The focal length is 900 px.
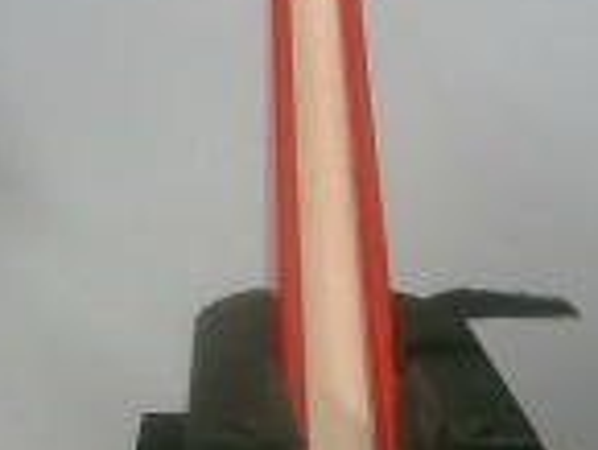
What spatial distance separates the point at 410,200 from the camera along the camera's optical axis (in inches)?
16.29

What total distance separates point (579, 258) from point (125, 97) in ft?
0.762

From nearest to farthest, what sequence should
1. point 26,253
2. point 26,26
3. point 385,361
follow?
1. point 385,361
2. point 26,253
3. point 26,26

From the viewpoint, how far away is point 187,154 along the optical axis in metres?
0.435

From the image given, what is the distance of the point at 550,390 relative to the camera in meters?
0.359

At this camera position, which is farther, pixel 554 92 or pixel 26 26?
pixel 26 26

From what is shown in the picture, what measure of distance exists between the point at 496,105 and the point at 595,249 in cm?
8.9

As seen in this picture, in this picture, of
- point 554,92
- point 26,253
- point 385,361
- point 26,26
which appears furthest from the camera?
point 26,26

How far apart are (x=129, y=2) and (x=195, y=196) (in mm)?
139

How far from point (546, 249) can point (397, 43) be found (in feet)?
0.451

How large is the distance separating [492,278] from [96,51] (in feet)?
0.783

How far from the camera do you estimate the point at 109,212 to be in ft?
1.375

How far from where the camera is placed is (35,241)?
413 mm

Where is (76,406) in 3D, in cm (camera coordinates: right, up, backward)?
(-9.3, -7.6, -36.6)

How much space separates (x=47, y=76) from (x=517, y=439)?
0.434 m

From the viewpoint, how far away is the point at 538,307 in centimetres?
38.0

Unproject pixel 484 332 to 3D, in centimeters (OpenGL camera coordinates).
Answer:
(7.6, -4.5, -37.5)

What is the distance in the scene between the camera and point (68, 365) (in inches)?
14.81

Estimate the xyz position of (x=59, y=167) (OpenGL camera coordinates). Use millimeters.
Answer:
(-117, 28, -436)

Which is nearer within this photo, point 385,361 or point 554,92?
point 385,361

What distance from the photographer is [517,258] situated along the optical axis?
39.3cm

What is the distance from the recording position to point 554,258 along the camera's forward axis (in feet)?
1.286

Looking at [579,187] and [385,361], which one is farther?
[579,187]
